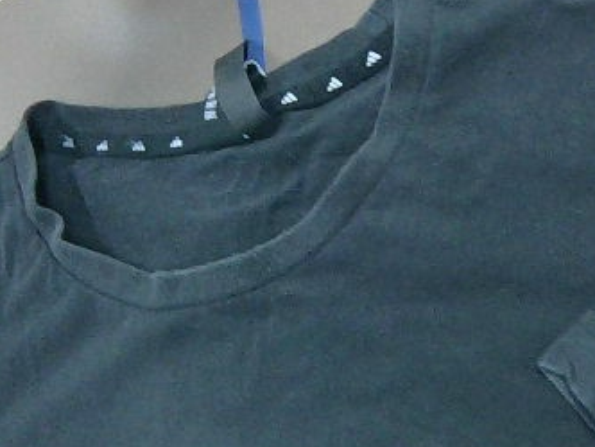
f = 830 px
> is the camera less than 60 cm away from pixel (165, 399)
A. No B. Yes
B
